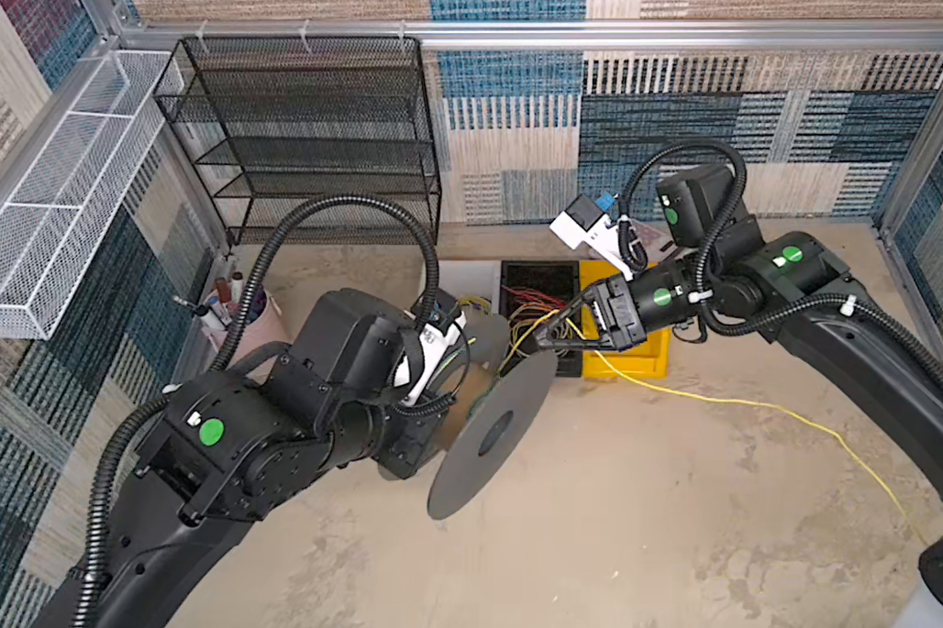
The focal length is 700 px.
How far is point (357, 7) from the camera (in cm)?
95.4
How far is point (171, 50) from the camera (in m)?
0.921
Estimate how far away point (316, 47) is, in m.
0.952
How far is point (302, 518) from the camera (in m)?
0.903
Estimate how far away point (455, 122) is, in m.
1.115
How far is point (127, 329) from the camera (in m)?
0.970
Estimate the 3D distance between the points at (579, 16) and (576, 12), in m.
0.009
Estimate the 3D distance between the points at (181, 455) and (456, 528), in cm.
55.0
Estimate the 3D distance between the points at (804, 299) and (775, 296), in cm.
2.1
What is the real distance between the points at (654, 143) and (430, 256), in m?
0.748
